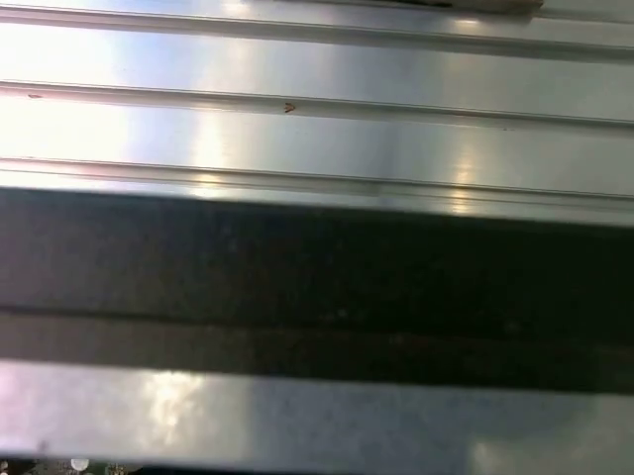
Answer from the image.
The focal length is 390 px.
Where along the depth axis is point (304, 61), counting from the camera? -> ~207 mm
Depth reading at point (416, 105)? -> ~208 mm
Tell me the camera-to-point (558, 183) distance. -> ~210 mm
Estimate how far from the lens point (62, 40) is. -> ~204 mm
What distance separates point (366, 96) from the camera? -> ~208 mm
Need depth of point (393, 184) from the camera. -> ~209 mm
